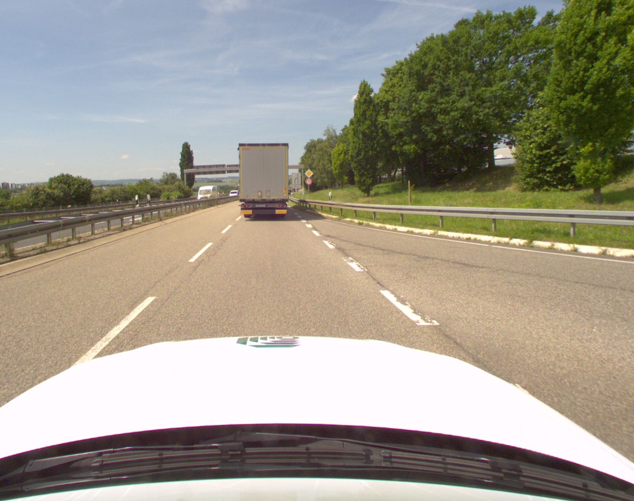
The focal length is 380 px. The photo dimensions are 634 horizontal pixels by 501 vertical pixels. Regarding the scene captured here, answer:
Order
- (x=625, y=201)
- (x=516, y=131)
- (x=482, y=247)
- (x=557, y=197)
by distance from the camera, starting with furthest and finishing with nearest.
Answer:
1. (x=516, y=131)
2. (x=557, y=197)
3. (x=625, y=201)
4. (x=482, y=247)

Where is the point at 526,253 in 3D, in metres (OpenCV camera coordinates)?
(4.58, -0.01, 9.47)

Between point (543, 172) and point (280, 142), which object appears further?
point (543, 172)

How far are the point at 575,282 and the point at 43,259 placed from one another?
406 inches

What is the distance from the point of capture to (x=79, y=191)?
2039 inches

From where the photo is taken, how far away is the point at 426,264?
828cm

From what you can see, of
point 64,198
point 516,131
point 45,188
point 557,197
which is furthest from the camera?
point 64,198

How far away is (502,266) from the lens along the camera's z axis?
26.8 ft

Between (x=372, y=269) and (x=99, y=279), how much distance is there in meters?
5.06

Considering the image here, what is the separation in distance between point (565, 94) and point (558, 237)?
6.62 metres

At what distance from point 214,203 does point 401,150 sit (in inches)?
710

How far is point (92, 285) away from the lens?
6.04 metres

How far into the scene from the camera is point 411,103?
92.1ft

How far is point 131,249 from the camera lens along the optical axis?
9.92m

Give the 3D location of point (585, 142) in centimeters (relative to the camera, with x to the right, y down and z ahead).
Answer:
(906, -374, 1418)

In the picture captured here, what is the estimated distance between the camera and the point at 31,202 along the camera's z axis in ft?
148

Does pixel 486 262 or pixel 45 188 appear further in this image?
pixel 45 188

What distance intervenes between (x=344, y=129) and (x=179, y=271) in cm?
7612

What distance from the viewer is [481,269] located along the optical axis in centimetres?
778

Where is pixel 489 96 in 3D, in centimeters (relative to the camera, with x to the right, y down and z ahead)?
(1037, -940, 2405)

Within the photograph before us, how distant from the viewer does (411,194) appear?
29.1 m

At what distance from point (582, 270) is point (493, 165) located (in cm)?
2574

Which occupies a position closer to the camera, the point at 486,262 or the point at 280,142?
the point at 486,262
